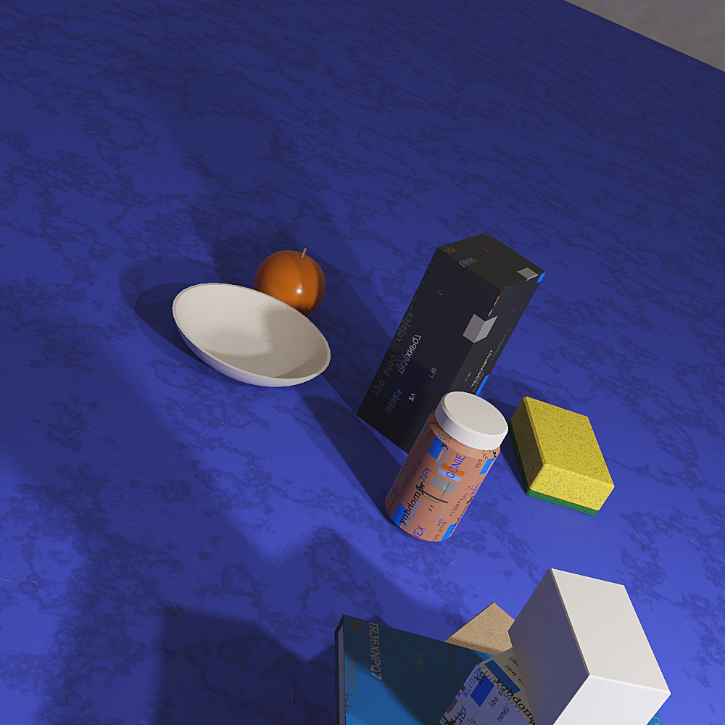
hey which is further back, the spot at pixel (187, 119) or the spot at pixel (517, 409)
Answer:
spot at pixel (187, 119)
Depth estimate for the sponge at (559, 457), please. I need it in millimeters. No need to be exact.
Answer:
952
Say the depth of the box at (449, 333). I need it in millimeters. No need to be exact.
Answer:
878
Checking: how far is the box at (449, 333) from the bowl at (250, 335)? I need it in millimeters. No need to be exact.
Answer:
206
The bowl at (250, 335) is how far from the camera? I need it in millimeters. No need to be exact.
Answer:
984
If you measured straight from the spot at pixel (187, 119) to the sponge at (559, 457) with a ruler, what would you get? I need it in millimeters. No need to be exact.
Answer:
712
